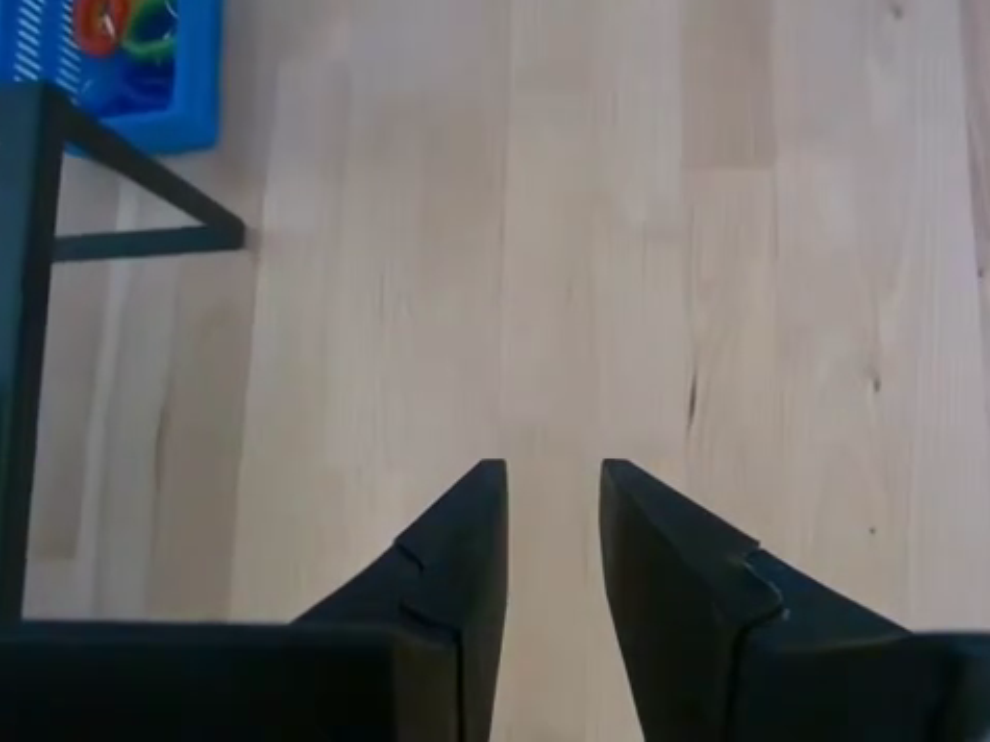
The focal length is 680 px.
From the look of it, the blue basket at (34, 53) is thirty-eight centimetres from the camera.
With respect to the fingers, the blue basket is located on the left.
